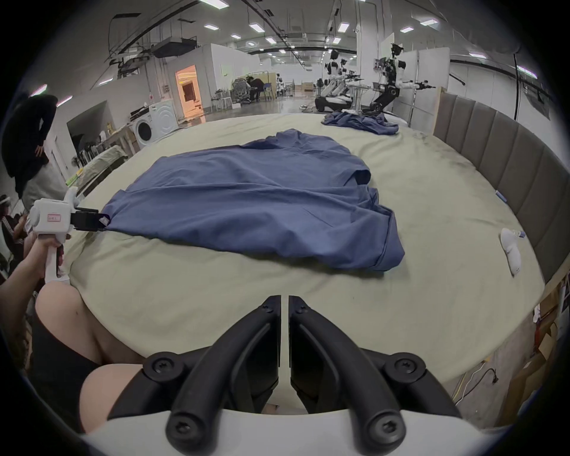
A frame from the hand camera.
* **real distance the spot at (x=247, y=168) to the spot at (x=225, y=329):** 284 mm
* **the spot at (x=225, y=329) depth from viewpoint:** 137 mm
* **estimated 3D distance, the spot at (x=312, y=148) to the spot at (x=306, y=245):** 307 mm
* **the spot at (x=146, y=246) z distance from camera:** 211 mm
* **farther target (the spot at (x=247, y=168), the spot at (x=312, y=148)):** the spot at (x=312, y=148)
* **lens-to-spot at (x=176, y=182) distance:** 320 mm
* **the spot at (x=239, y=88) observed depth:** 4809 mm
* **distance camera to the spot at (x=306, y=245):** 179 mm
